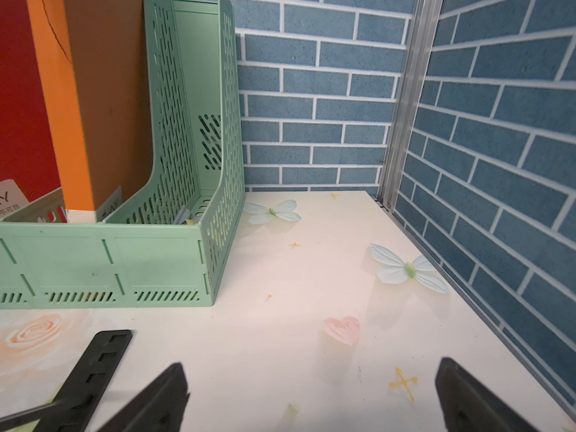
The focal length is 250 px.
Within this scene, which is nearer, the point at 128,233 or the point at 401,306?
the point at 128,233

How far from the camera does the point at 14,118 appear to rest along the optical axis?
0.28 m

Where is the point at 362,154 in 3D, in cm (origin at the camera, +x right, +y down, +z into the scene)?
(16.3, -12.1, 53.7)

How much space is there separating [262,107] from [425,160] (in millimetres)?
313

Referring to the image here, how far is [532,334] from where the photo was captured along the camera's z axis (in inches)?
10.55

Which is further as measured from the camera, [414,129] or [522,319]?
[414,129]

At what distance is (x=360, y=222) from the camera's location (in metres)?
0.43

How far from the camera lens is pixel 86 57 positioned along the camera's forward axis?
0.20 meters

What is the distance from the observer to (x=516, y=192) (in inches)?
11.45

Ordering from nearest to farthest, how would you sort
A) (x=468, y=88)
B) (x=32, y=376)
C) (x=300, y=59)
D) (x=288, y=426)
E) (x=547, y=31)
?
(x=288, y=426) → (x=32, y=376) → (x=547, y=31) → (x=468, y=88) → (x=300, y=59)

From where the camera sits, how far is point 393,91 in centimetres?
48.5

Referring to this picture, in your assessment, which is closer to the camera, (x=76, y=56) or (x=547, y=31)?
(x=76, y=56)

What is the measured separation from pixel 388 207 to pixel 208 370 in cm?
47.3

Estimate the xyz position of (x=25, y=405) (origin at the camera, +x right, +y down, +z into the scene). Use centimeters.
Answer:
(-18.4, 12.4, 18.6)

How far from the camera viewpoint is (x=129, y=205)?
0.857 feet

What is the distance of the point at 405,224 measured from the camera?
1.675 ft

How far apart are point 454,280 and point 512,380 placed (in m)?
0.20

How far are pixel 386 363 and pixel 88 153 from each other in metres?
0.30

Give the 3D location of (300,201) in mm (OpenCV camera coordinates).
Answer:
(28, -26, 493)

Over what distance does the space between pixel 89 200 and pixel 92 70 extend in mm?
95

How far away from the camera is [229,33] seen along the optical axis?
1.154 ft

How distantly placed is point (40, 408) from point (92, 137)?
18.0cm

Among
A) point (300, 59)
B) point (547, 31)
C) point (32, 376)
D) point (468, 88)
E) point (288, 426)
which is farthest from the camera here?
point (300, 59)
